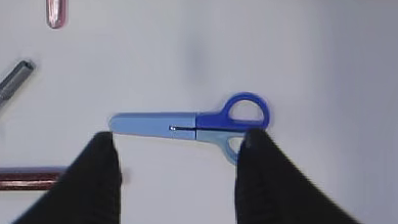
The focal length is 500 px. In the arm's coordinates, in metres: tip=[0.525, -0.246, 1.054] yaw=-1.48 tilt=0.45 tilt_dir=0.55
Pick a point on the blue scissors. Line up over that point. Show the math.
Blue scissors: pixel (187, 123)
Where the gripper would land: (240, 63)
Gap right in the image ~ -0.039 m
Gap up in the image ~ -0.046 m
Image right, in the arm's axes = (cos(yaw), sin(yaw)) = (cos(-1.48), sin(-1.48)) = (0.091, -0.996)
Image up, in the arm's axes = (-sin(yaw), cos(yaw)) = (0.996, 0.091)
Move = gap right * image right + gap up * image up = -0.039 * (0.091, -0.996) + (-0.046) * (0.996, 0.091) = (-0.049, 0.035) m
Goal = tip + move = (0.525, -0.246) + (-0.049, 0.035) = (0.476, -0.211) m
Length of the move = sqrt((-0.049)**2 + 0.035**2) = 0.060 m
Lined up before the move (within 0.02 m)? 0.060 >= 0.02, so no
